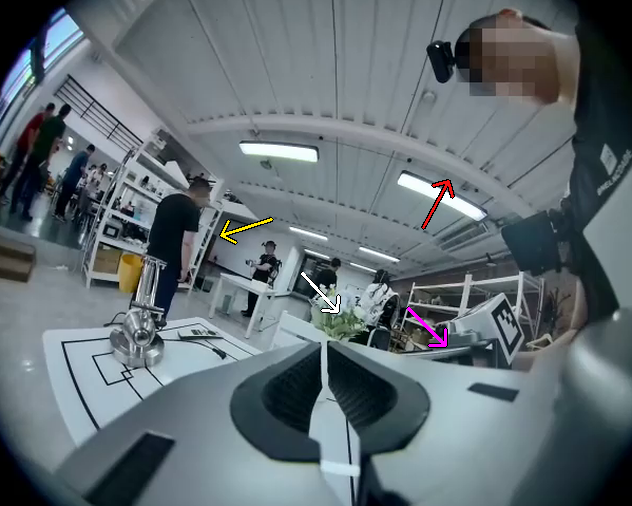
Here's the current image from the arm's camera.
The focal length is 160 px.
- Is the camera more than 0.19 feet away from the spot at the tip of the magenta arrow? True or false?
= true
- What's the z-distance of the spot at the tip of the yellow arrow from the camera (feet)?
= 16.8
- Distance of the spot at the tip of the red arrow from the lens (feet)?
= 5.3
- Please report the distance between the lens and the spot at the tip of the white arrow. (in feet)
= 1.3
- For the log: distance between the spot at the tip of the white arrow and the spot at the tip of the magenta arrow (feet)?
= 0.9
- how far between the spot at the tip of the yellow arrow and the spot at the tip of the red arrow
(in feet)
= 20.2
